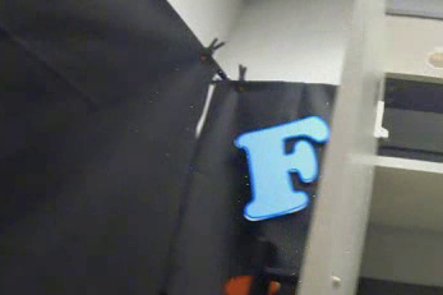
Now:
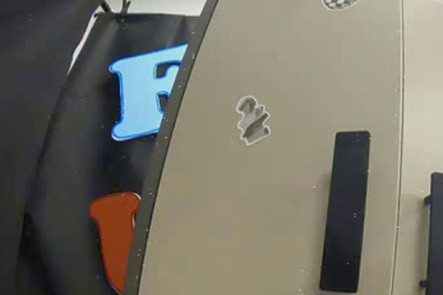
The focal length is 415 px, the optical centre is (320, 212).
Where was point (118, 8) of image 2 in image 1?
[234, 75]
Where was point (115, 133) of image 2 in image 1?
[248, 213]
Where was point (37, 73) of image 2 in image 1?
[164, 151]
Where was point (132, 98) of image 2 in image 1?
[262, 176]
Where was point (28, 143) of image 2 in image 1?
[162, 221]
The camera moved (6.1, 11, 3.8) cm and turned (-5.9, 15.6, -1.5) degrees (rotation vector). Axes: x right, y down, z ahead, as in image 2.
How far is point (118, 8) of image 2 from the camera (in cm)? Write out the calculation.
In image 1: (234, 75)
Lens distortion: too large to triangulate
Estimated depth: about 114.3 cm
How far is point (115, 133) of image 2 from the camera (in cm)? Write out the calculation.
In image 1: (248, 213)
Lens distortion: too large to triangulate
Estimated depth: about 95.8 cm
